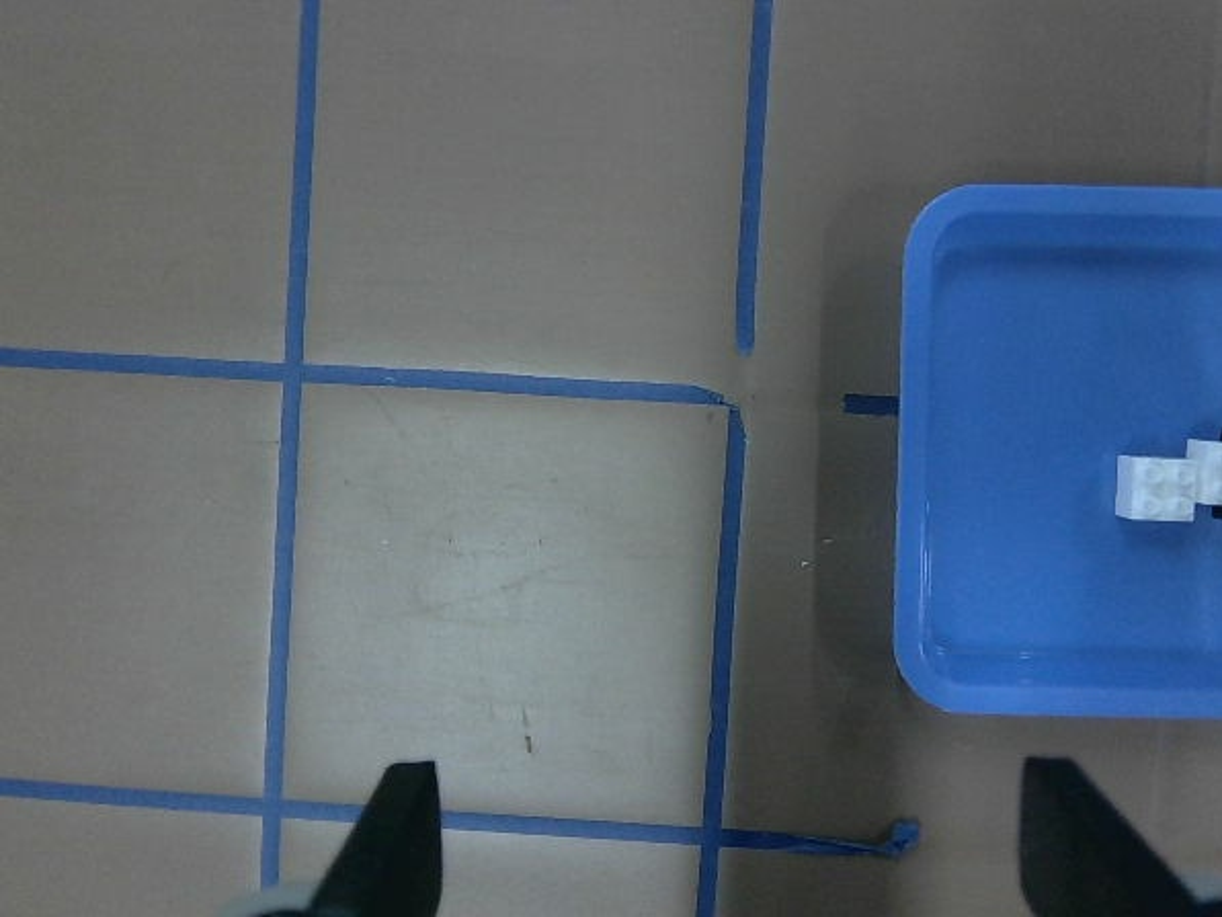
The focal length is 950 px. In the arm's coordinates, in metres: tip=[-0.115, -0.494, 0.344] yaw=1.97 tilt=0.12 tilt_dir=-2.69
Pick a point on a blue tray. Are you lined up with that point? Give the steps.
Blue tray: at (1087, 327)
Where the gripper would land: (695, 540)
Error right in the picture: about 0.209 m
Error up in the picture: about 0.110 m
Picture right, in the arm's axes = (cos(yaw), sin(yaw)) = (cos(1.97), sin(1.97)) = (-0.389, 0.921)
Picture up, in the arm's axes = (-sin(yaw), cos(yaw)) = (-0.921, -0.389)
Move = error right * picture right + error up * picture up = 0.209 * (-0.389, 0.921) + 0.110 * (-0.921, -0.389) = (-0.183, 0.150) m
New position = tip + move = (-0.115, -0.494) + (-0.183, 0.150) = (-0.298, -0.344) m
Distance to move = sqrt((-0.183)^2 + 0.150^2) = 0.237 m
Lined up (within 0.02 m)? 0.237 >= 0.02, so no
